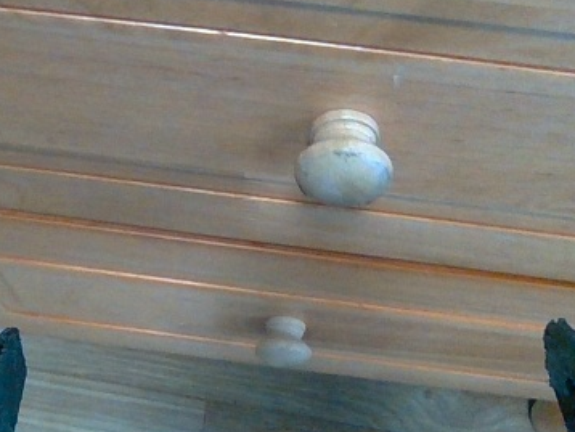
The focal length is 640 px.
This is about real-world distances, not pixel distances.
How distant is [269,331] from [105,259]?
0.091m

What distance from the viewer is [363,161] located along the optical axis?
0.158 metres

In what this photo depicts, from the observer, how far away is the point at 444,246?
0.231 m

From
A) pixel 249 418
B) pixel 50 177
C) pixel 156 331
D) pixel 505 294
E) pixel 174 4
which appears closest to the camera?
pixel 174 4

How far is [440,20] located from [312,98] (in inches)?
1.53

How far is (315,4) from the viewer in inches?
5.66

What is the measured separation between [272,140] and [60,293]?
177 mm

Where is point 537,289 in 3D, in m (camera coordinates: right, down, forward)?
(0.095, 0.028, 0.255)

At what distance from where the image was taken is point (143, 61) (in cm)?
16.2

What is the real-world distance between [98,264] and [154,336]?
9.1cm

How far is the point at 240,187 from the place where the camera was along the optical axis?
0.208 m

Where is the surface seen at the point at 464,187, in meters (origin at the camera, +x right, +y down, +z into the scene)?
(0.053, -0.009, 0.199)

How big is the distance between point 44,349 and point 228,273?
0.860 feet

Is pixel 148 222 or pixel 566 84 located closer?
pixel 566 84

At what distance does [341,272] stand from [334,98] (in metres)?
0.104

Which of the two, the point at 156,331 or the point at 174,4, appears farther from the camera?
the point at 156,331

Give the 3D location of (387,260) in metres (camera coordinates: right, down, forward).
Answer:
(0.038, 0.017, 0.247)

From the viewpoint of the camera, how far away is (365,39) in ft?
0.498

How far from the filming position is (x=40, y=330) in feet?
1.204

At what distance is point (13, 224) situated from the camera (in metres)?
0.244

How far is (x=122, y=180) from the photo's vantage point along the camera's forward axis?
0.210 metres

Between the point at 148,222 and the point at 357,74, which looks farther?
the point at 148,222

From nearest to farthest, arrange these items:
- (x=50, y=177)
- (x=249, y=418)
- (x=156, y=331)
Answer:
1. (x=50, y=177)
2. (x=156, y=331)
3. (x=249, y=418)
